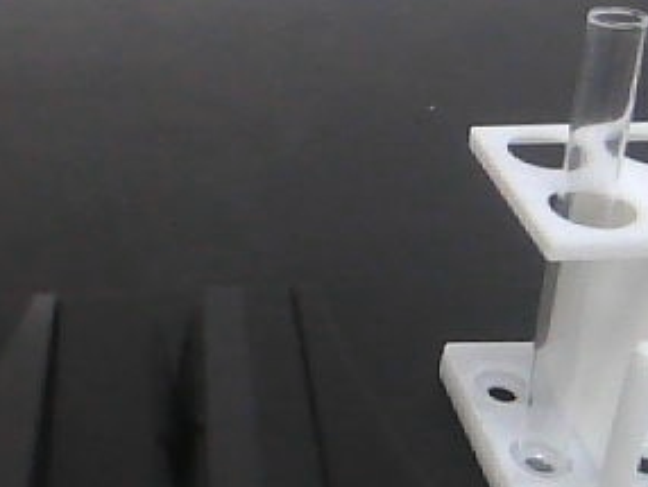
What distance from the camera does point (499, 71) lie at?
66.6cm

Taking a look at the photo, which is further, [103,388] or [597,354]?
[597,354]

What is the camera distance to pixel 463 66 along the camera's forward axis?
0.67 metres

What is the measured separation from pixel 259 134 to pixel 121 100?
8.1cm

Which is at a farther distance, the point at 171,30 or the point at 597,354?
the point at 171,30

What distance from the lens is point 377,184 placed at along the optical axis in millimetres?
534

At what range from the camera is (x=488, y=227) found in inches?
20.05

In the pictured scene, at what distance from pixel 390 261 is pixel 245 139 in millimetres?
122

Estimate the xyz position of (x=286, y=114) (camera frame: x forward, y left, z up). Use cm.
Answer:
(58.9, 1.9, 6.8)

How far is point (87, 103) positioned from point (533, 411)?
30.7 cm

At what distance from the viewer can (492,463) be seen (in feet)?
1.22

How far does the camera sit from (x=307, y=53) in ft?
2.19

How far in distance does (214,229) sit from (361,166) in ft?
0.32

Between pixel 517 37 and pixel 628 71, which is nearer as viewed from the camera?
pixel 628 71

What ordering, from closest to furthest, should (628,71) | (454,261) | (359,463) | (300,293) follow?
(359,463), (628,71), (300,293), (454,261)

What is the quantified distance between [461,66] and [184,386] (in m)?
0.58

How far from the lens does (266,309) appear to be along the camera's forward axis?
11.0cm

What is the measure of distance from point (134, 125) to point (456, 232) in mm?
173

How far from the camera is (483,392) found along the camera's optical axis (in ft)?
1.32

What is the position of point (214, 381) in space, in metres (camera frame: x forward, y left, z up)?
(0.097, 0.009, -0.012)

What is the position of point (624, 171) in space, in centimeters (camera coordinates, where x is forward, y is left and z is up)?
(35.6, -9.0, 2.3)

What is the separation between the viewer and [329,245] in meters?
0.48

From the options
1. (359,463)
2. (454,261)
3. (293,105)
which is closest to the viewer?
(359,463)
